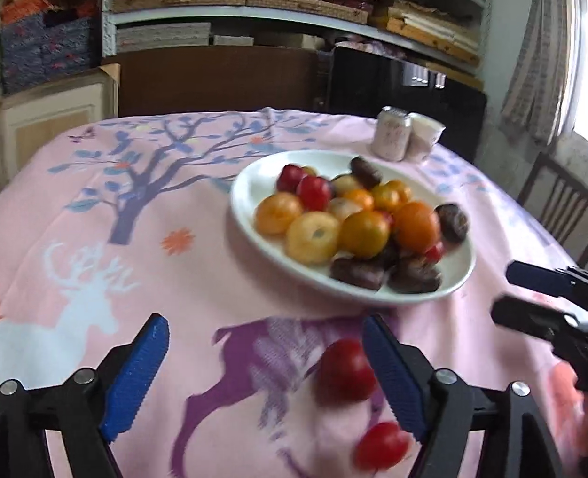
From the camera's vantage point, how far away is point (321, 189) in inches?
10.40

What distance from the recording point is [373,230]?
0.698 ft

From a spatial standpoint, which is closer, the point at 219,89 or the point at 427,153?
the point at 427,153

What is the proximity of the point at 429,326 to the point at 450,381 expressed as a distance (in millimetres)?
166

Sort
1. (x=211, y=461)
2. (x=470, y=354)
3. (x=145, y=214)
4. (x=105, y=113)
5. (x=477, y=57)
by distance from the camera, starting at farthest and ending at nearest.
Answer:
(x=477, y=57) → (x=105, y=113) → (x=145, y=214) → (x=470, y=354) → (x=211, y=461)

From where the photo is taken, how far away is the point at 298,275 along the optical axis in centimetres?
19.7

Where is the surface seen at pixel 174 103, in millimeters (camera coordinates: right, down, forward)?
(-468, -549, 998)

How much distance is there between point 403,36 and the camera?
107.6 cm

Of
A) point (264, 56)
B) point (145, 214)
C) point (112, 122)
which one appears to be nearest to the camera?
point (145, 214)

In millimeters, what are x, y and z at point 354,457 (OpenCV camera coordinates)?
(39, 127, 133)

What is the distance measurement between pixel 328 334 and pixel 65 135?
0.619m

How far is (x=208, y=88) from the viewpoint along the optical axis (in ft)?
3.321

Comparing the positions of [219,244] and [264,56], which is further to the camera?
[264,56]

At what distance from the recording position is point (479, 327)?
0.221 metres

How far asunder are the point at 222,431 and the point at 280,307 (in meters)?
0.102

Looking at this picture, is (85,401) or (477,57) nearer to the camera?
(85,401)

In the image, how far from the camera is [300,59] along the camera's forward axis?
1.044 meters

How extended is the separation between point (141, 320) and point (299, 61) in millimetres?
1186

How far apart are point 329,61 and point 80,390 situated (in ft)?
4.301

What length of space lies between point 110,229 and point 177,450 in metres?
0.220

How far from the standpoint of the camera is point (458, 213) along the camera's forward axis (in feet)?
0.884

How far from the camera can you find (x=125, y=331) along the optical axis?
0.556ft

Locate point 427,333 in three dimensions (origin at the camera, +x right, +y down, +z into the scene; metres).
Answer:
(0.112, 0.077, 0.212)
